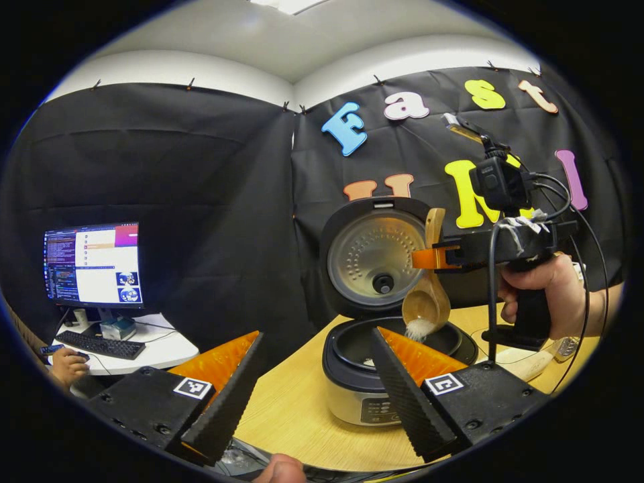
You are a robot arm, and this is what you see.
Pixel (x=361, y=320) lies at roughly 371 millimeters from the camera.
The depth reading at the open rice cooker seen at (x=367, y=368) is 204 millimeters.
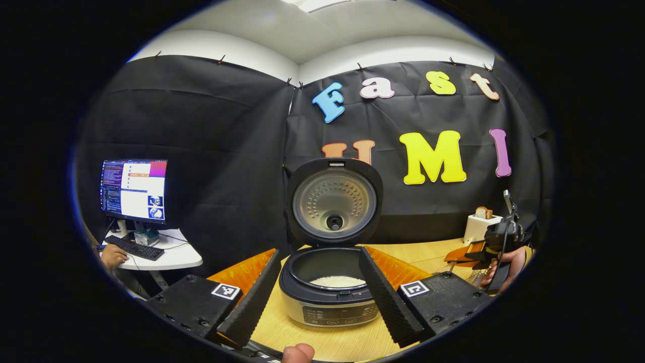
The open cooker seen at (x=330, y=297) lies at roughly 172 millimeters from the camera.
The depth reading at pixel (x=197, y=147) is 634 millimeters.
